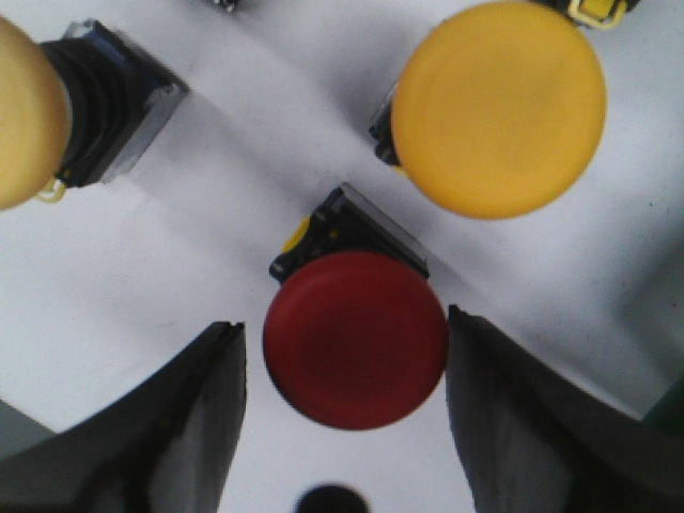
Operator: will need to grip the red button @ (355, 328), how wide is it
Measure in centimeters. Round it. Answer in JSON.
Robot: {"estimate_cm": 4}
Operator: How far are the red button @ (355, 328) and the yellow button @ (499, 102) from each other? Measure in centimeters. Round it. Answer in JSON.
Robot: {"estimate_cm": 5}
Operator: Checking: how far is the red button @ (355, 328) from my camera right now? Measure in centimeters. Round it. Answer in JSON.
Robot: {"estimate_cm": 11}
